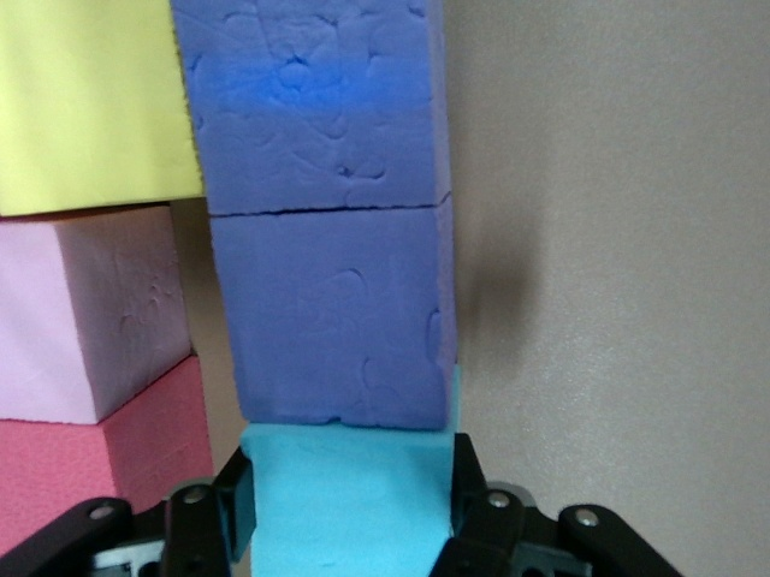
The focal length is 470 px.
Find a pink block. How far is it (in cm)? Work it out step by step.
Location: (90, 313)
Edges: (95, 214), (95, 423)
Size in pixels = 423 - 214 = 209 px
Real size ≈ 6.3 cm
Distance from the camera = focal length · real size / size in pixels = 470 · 6.3 / 209 = 14.2 cm
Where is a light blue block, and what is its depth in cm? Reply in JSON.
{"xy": [349, 505], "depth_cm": 13.5}
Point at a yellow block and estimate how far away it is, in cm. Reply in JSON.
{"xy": [90, 103], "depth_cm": 11.5}
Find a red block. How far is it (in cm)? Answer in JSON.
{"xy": [67, 475], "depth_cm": 14.6}
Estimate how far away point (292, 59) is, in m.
0.104
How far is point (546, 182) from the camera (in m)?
0.154
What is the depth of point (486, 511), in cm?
11.0
